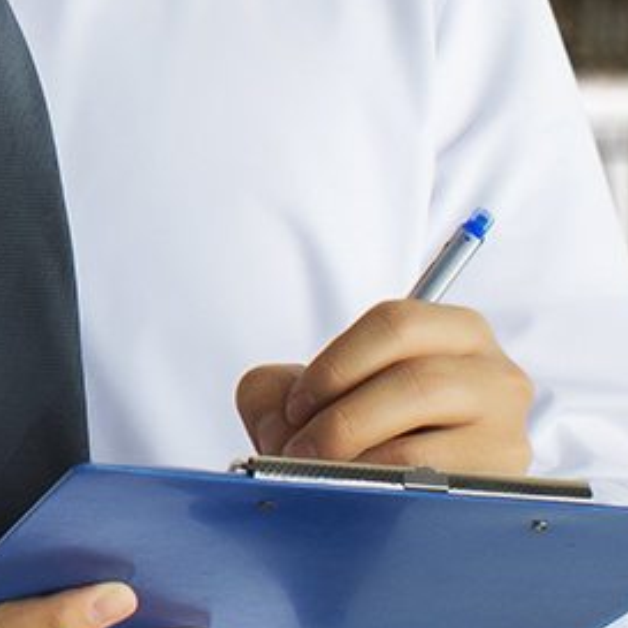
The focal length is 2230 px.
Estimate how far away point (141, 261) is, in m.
0.843
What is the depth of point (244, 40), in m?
0.875
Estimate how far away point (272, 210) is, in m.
0.855
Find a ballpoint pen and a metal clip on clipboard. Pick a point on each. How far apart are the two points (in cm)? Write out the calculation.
Ballpoint pen: pixel (452, 258), depth ≈ 75.4 cm
Metal clip on clipboard: pixel (410, 477), depth ≈ 61.5 cm
Gap in the image plane ≈ 6.8 cm
Depth gap = 75.4 - 61.5 = 13.9 cm
Total distance = sqrt(gap in the image plane^2 + depth gap^2) = sqrt(6.8^2 + 13.9^2) = 15.5 cm
